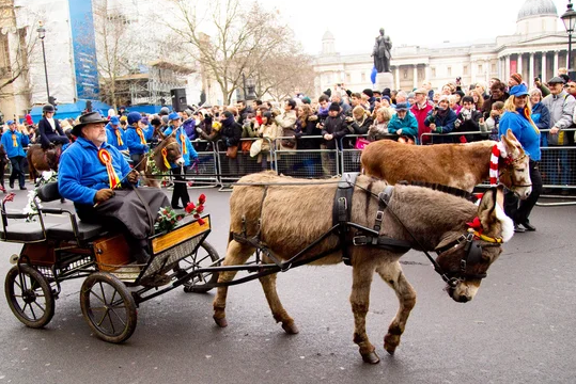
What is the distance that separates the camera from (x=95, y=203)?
4.73 m

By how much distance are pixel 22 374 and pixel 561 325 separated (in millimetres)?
4905

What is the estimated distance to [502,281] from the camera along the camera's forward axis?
584 cm

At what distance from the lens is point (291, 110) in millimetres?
12934

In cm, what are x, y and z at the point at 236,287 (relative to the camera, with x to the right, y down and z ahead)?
(-65, 121, 609)

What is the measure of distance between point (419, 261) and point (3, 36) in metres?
51.6

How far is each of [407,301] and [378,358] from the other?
544 millimetres

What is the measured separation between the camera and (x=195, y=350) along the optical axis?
14.7 ft

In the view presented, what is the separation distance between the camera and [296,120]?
12656 mm

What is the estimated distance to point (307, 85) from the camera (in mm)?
58049

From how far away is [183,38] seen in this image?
139 ft

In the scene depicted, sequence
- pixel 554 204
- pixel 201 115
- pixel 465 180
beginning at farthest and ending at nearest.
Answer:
1. pixel 201 115
2. pixel 554 204
3. pixel 465 180

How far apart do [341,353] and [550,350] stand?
1.76 metres

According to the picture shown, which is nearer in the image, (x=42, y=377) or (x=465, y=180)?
(x=42, y=377)

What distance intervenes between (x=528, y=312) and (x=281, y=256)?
2.61 m

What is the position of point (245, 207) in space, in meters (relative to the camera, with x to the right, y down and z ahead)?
(-0.41, 0.15, 4.61)

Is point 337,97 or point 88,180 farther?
point 337,97

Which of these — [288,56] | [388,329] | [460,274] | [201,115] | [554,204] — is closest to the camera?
[460,274]

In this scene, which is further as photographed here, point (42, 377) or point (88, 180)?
point (88, 180)

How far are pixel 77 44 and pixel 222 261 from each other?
47.9m

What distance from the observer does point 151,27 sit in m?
47.0

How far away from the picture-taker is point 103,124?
5.23 metres

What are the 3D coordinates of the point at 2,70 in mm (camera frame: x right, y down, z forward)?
(-24168, -10275, 40463)
